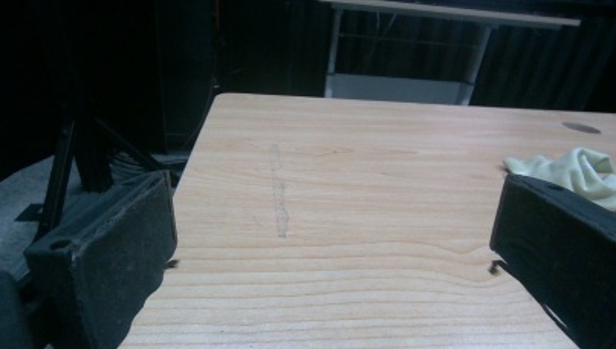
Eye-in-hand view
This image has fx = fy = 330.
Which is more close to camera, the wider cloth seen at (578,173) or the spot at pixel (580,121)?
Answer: the wider cloth seen at (578,173)
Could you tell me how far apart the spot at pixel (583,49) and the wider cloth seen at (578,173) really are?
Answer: 211 cm
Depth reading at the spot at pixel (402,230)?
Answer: 24 cm
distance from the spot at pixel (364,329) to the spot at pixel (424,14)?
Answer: 155 cm
